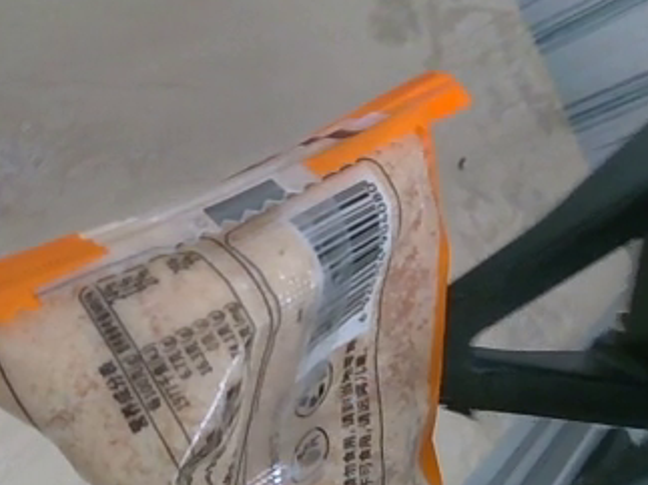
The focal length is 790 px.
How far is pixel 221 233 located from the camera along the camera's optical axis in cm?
8.4

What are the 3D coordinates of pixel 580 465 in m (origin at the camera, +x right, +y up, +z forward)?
(0.157, -0.140, 0.513)

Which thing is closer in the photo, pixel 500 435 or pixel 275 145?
pixel 275 145

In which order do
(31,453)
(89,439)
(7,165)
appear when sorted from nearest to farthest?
(89,439) → (31,453) → (7,165)

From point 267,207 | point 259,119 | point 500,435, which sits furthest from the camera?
point 500,435

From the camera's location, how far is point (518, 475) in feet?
1.495

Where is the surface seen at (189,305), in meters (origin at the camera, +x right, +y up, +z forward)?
(-0.013, -0.006, 0.076)

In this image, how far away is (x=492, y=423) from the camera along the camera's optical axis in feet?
1.478

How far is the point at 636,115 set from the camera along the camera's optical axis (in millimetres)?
697

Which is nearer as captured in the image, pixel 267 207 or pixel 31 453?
pixel 267 207

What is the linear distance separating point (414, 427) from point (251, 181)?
4.9cm

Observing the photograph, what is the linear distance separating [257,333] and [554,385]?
0.282 feet

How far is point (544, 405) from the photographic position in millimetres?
151

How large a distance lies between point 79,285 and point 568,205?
0.345ft

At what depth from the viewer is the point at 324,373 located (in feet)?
0.328

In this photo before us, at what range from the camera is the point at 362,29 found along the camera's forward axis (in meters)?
0.468

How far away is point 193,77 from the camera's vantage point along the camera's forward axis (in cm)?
35.0

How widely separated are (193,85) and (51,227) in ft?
0.357

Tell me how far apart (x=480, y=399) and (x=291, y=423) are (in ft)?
0.193

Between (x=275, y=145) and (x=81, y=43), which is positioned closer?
(x=81, y=43)

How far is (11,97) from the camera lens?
274 millimetres

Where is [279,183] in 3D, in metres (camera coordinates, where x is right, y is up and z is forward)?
(-0.005, 0.007, 0.093)
